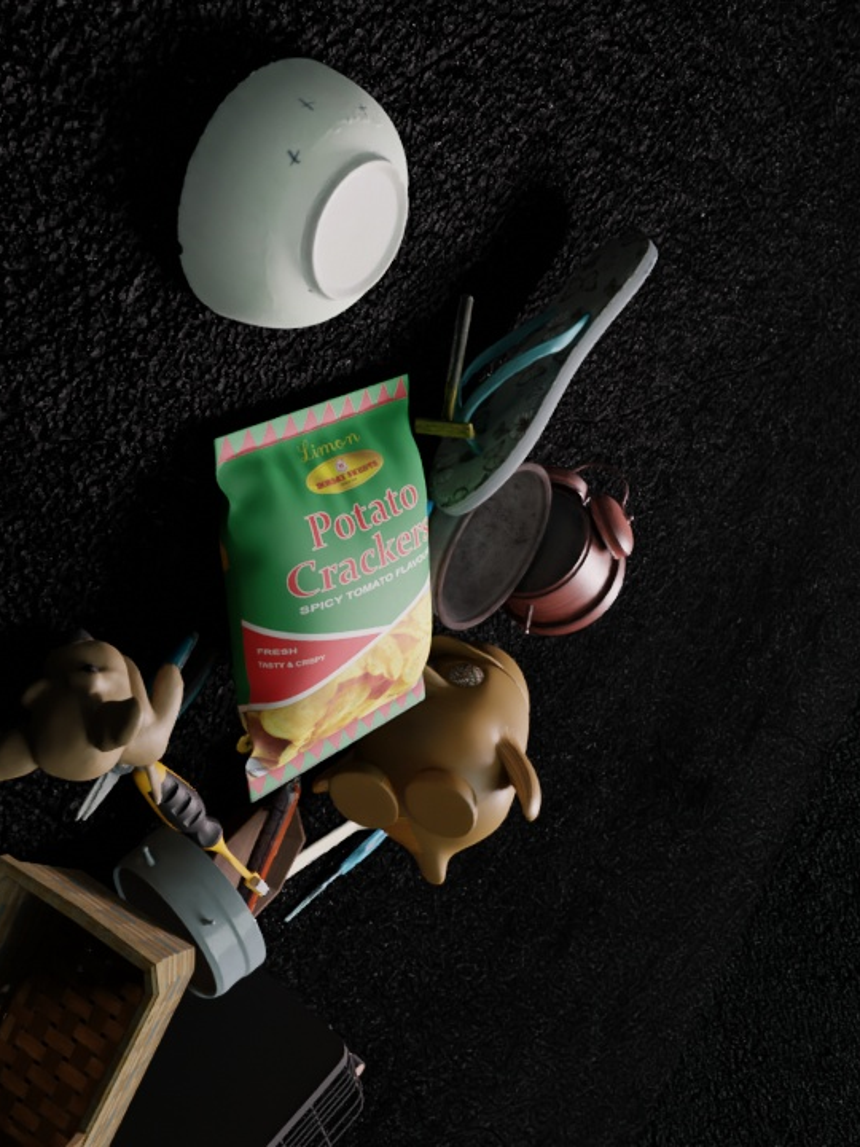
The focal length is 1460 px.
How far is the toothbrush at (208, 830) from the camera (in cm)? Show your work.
Opposite edges: (147, 764), (256, 897)
Physical size across the view ≈ 12.7 cm
Size in the image = √((256 − 147)² + (897 − 764)²) = 172 px
Distance from the camera = focal length × physical size / size in the image = 1460 × 12.7 / 172 = 107.8 cm
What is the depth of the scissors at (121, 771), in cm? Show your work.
Opposite edges: (198, 632), (81, 822)
Physical size across the view ≈ 15.0 cm
Size in the image = √((198 − 81)² + (822 − 632)²) = 223 px
Distance from the camera = focal length × physical size / size in the image = 1460 × 15.0 / 223 = 98.2 cm
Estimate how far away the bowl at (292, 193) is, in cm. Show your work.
Opposite edges: (292, 58), (292, 329)
Physical size across the view ≈ 15.5 cm
Size in the image = 329 − 58 = 271 px
Distance from the camera = focal length × physical size / size in the image = 1460 × 15.5 / 271 = 83.5 cm
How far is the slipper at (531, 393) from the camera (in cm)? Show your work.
Opposite edges: (626, 235), (440, 512)
Physical size across the view ≈ 25.1 cm
Size in the image = √((626 − 440)² + (512 − 235)²) = 334 px
Distance from the camera = focal length × physical size / size in the image = 1460 × 25.1 / 334 = 109.7 cm
